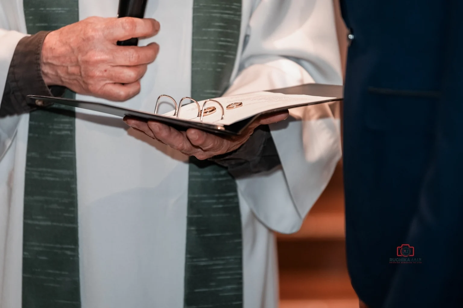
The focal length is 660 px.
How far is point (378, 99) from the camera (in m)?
0.753
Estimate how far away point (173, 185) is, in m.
1.086
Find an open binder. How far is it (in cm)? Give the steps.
Pixel: (206, 109)
Opposite edges: (30, 97), (341, 100)
Size in pixels = √((341 - 30)² + (100 - 97)²) = 311 px
Physical size ≈ 37.0 cm
Depth = focal length · physical size / size in pixels = 660 · 37.0 / 311 = 78.5 cm
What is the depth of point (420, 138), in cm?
72.9
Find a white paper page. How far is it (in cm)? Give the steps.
Pixel: (247, 106)
Opposite edges: (162, 115), (333, 98)
Size in pixels = √((333 - 162)² + (115 - 98)²) = 172 px
Physical size ≈ 21.6 cm
Depth = focal length · physical size / size in pixels = 660 · 21.6 / 172 = 82.9 cm
